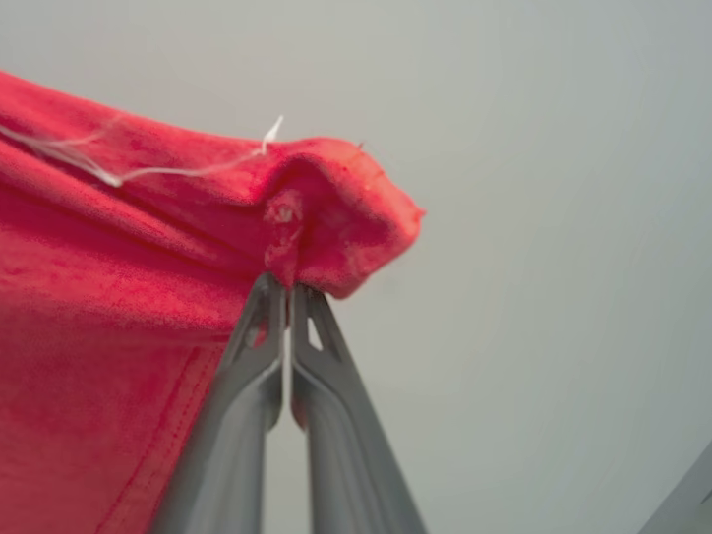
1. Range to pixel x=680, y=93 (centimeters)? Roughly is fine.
33 cm
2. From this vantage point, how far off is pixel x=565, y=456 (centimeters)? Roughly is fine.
43 cm
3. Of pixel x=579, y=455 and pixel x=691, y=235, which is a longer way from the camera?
pixel x=579, y=455
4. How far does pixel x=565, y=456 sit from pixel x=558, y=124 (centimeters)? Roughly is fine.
27 cm
